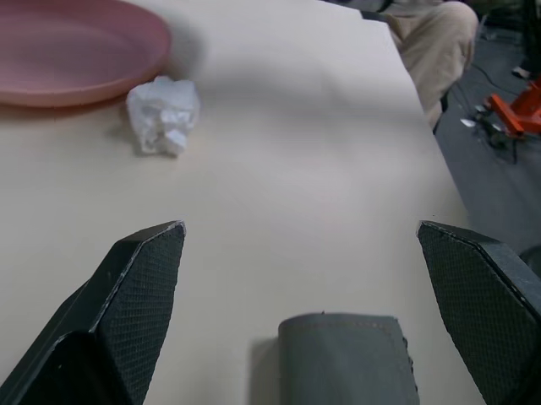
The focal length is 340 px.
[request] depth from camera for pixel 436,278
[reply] approximately 9.2 centimeters
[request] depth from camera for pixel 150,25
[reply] approximately 34.3 centimeters
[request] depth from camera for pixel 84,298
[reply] approximately 6.1 centimeters
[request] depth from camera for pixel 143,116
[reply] approximately 23.7 centimeters
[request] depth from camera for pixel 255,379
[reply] approximately 15.7 centimeters
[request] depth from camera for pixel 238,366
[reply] approximately 15.9 centimeters
